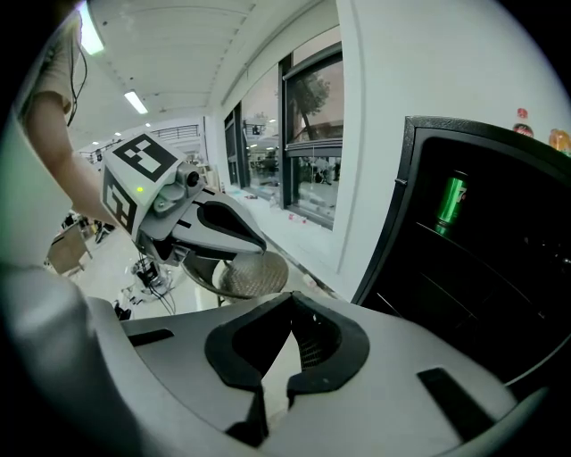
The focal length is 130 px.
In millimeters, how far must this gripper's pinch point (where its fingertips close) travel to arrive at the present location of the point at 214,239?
85

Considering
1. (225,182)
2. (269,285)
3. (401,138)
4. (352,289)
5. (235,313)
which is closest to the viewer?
(235,313)

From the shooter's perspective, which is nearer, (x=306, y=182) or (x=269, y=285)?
(x=269, y=285)

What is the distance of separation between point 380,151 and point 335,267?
69.6cm

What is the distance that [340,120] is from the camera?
793 mm

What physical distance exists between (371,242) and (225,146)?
355.9 cm

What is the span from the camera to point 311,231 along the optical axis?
3.806 feet

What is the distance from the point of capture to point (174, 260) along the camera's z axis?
0.466 ft

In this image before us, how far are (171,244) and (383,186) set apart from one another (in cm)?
65.5

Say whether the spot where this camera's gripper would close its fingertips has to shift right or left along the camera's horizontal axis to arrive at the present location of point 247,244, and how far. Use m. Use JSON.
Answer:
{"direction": "left", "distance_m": 0.045}

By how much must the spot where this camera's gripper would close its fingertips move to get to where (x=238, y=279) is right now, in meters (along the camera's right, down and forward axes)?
(-0.280, 0.226, 0.557)

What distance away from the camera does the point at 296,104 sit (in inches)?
39.88

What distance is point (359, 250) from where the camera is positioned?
676 mm

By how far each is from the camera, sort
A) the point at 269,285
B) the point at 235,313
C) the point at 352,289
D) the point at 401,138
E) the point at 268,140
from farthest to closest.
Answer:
the point at 268,140 → the point at 352,289 → the point at 269,285 → the point at 401,138 → the point at 235,313

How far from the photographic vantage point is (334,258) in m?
0.83

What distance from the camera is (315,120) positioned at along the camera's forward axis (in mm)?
949

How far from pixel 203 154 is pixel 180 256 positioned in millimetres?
5095

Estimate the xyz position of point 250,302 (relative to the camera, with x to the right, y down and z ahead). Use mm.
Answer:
(-31, 54, 89)

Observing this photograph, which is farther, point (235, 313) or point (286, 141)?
point (286, 141)

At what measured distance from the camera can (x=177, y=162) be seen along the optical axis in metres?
0.11

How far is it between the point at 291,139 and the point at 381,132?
1.02m

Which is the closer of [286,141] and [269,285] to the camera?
[269,285]

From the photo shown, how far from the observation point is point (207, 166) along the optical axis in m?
3.58

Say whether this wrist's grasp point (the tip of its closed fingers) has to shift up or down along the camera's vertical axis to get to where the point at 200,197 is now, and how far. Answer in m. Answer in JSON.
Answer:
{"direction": "up", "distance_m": 0.089}

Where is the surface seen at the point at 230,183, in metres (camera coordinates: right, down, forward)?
(-1.566, -1.103, 3.152)

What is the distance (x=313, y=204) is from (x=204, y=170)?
3808 millimetres

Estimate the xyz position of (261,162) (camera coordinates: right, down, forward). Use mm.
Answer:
(-457, -949, 1864)
